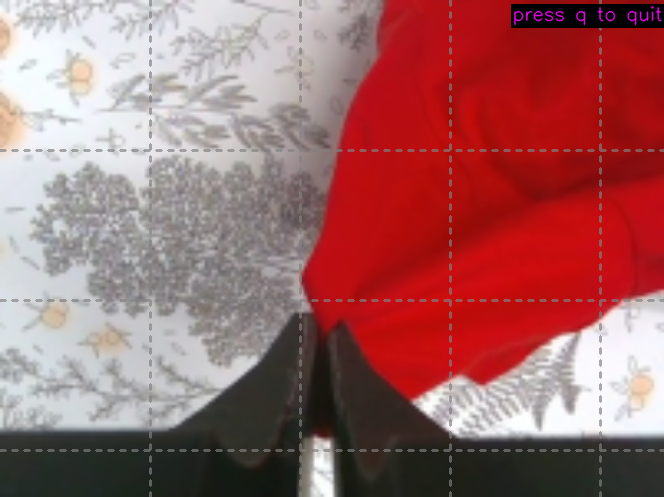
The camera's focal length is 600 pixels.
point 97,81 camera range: 28.4 centimetres
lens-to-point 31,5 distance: 27.8 centimetres
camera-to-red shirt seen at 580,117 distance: 27.3 centimetres
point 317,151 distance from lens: 29.6 centimetres
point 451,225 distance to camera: 26.4 centimetres
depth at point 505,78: 27.0 centimetres
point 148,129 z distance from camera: 28.8 centimetres
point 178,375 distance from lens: 30.2 centimetres
